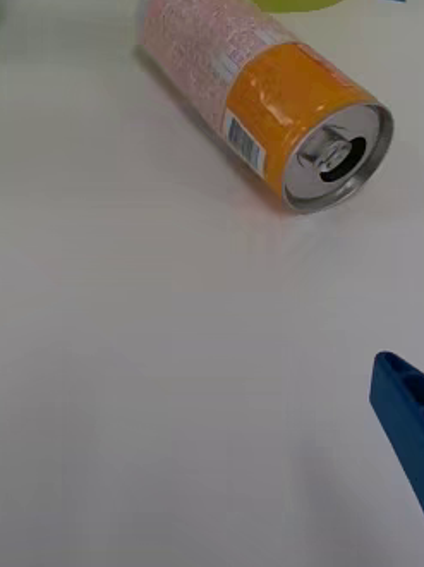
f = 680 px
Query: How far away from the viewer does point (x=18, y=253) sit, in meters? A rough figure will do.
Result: 0.24 m.
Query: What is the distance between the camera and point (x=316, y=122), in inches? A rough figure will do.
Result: 9 in.
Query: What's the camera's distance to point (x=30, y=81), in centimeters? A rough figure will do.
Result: 31 cm.
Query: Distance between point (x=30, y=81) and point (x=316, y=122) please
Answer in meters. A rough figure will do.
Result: 0.15 m.
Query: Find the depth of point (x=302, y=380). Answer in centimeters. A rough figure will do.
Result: 22 cm.
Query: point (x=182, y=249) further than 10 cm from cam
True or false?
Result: True.
